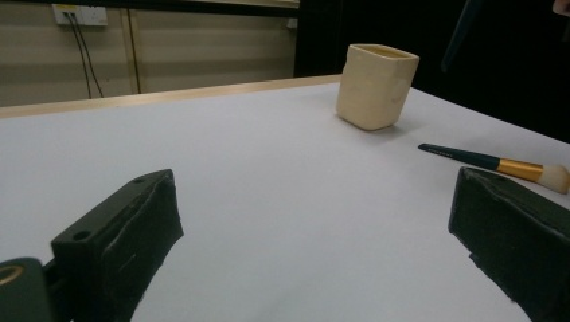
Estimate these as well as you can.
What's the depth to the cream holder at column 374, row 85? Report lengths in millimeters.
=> The camera is 395 mm from the cream holder at column 374, row 85.
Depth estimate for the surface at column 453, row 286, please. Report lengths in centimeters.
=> 22 cm or so.
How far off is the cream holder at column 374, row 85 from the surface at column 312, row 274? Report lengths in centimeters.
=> 28 cm or so.
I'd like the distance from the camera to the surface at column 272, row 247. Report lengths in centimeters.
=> About 23 cm.
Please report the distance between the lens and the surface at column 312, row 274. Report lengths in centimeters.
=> 21 cm.
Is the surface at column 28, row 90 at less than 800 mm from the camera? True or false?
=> False
